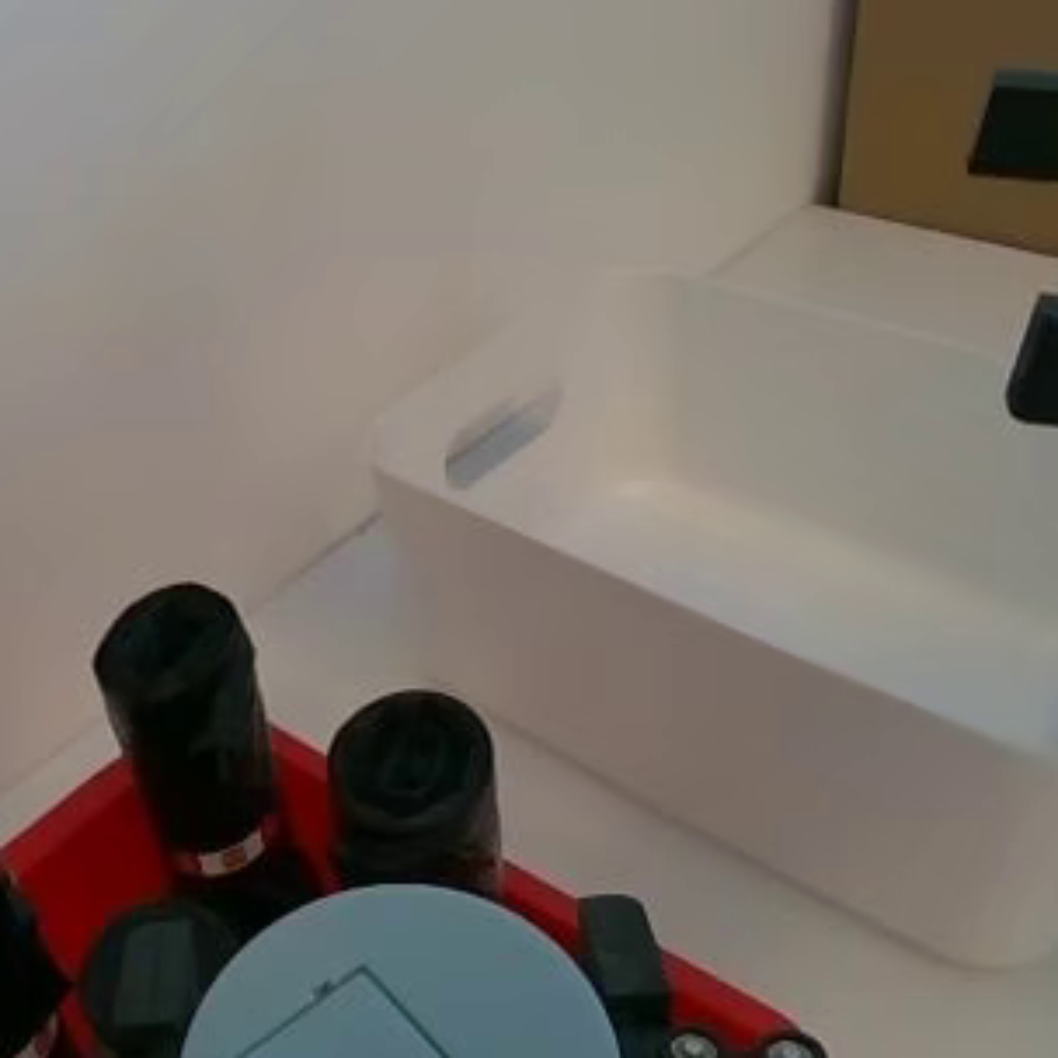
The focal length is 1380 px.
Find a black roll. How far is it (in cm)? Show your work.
Location: (408, 760)
Edge pixels: (332, 793), (492, 793)
Apparent span = 492 − 332 = 160 px
Actual span ≈ 3.8 cm
Distance from the camera = focal length × actual span / apparent span = 1380 × 3.8 / 160 = 32.8 cm
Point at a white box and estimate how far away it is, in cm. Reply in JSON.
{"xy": [732, 527], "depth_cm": 63.6}
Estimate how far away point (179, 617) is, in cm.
38.4
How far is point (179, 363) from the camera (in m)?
0.550
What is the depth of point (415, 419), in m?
0.557
